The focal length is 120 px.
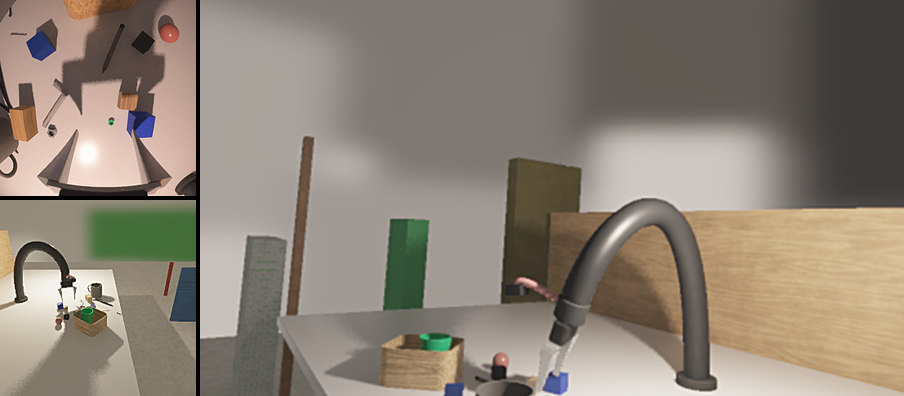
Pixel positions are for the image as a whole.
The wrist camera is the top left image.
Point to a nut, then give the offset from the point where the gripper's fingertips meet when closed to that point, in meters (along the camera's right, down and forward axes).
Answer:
(111,120), offset (0.012, -0.012, 0.028)

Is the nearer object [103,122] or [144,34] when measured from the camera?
[144,34]

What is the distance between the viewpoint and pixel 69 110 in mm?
196

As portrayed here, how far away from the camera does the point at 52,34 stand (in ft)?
0.592

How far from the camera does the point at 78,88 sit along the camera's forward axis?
19.2 cm

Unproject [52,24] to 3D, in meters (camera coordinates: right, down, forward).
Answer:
(-0.091, -0.140, 0.178)

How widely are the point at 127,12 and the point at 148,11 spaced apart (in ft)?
0.158

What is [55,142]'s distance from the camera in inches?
7.98

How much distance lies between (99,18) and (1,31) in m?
0.235

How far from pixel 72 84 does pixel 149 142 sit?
0.605 feet

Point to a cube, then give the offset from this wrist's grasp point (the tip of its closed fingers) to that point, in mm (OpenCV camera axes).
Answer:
(127,101), offset (34, -46, 4)

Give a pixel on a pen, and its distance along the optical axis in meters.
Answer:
(112, 47), 0.176 meters

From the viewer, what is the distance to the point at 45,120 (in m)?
0.191

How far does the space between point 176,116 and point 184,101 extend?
3.7 centimetres

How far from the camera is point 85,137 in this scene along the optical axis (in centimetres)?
20.1

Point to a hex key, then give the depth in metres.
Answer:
(57, 104), 0.186 metres

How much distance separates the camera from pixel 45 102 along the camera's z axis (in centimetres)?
19.4

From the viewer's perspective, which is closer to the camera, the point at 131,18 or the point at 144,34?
the point at 144,34

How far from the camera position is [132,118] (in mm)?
170

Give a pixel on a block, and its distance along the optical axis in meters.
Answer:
[141, 123], 0.162 meters

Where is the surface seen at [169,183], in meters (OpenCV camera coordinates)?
(0.200, 0.254, 0.222)
